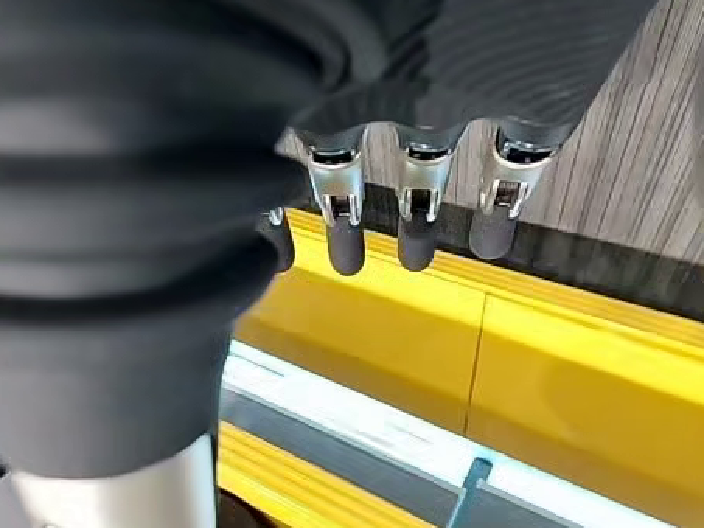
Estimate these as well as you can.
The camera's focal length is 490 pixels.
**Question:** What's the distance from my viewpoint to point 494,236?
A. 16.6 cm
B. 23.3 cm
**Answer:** A. 16.6 cm

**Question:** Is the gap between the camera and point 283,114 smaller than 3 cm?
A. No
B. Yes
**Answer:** A. No

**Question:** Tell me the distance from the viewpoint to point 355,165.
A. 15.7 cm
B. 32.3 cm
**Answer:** A. 15.7 cm

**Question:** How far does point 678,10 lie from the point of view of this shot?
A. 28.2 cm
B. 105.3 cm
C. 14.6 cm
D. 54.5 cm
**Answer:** D. 54.5 cm

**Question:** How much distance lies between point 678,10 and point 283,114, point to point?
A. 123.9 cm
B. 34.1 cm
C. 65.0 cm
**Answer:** C. 65.0 cm

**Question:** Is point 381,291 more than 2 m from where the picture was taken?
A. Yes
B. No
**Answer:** B. No

